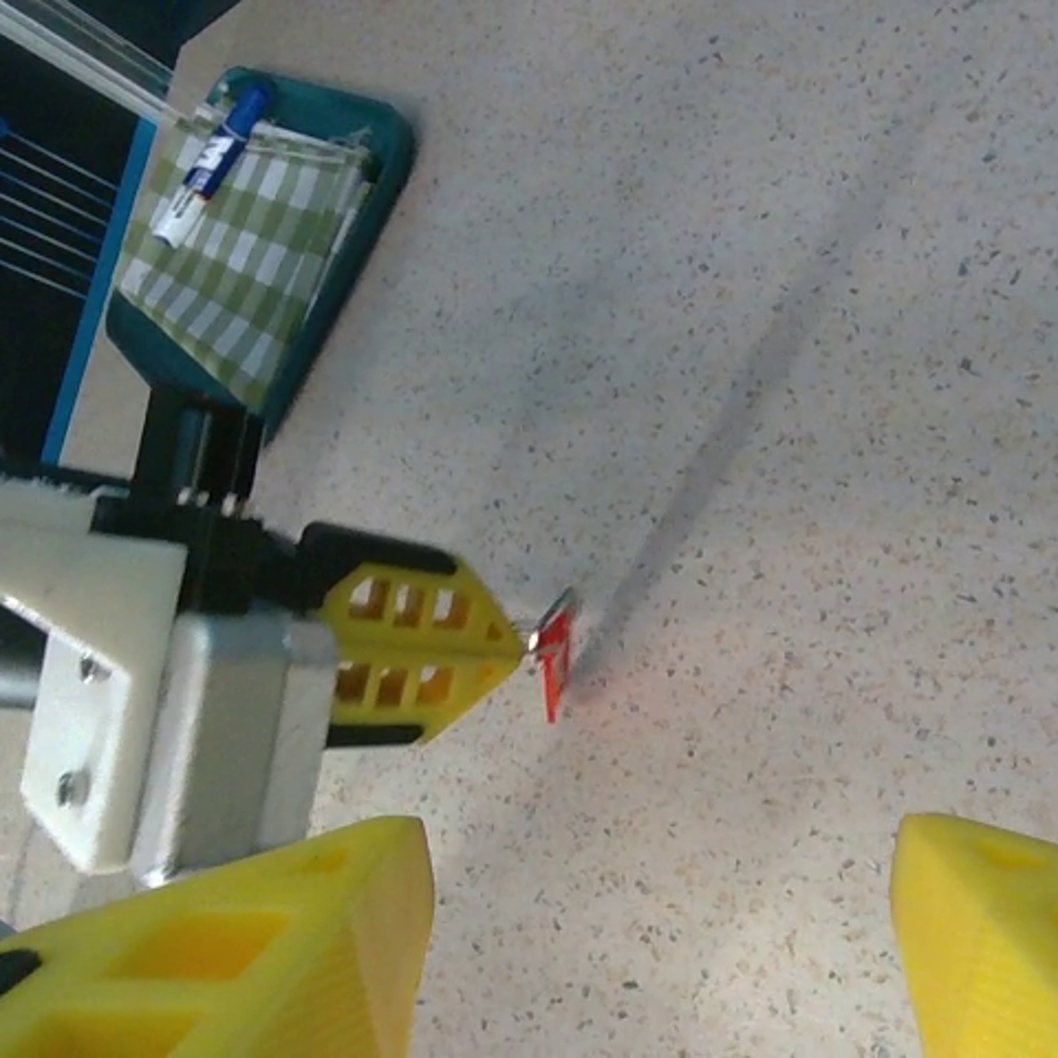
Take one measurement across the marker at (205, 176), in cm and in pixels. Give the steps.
Actual size: about 13.3 cm
Opposite edges: (162, 241), (267, 84)
Size in pixels = sqrt((267 - 162)^2 + (241 - 84)^2) = 189 px
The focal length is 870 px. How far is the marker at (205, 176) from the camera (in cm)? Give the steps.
Depth = focal length * actual size / size in pixels = 870 * 13.3 / 189 = 61.2 cm
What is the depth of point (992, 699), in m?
0.221
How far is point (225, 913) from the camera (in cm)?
7.2
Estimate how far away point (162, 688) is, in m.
0.130
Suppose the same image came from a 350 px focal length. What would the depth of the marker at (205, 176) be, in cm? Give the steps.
Depth = focal length * actual size / size in pixels = 350 * 13.3 / 189 = 24.6 cm
